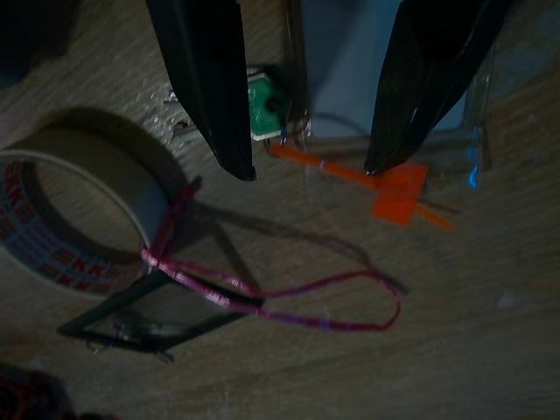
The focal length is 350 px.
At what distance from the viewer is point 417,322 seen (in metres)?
0.197

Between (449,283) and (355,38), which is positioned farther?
(449,283)

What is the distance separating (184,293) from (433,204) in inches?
5.27

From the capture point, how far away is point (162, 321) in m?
0.215

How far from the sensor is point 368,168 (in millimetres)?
110

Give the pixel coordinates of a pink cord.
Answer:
(289, 306)

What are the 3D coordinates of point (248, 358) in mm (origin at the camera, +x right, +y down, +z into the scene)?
(-21, 100, 244)

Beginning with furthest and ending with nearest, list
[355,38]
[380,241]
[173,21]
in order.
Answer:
[380,241] > [355,38] > [173,21]

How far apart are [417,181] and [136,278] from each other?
146 millimetres

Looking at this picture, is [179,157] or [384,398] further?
[384,398]

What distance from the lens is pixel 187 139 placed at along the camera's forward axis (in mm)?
153

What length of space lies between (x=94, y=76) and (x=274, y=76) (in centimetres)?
7.5

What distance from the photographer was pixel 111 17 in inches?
5.07

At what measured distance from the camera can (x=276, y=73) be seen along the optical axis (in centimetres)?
13.0

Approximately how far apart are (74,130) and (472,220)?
0.181m

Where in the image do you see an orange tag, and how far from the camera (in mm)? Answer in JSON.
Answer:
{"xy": [399, 188], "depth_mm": 149}

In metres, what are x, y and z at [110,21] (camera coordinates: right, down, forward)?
(-0.063, -0.072, 0.129)

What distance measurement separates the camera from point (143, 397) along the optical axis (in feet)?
0.999

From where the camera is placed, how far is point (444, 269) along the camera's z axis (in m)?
0.174
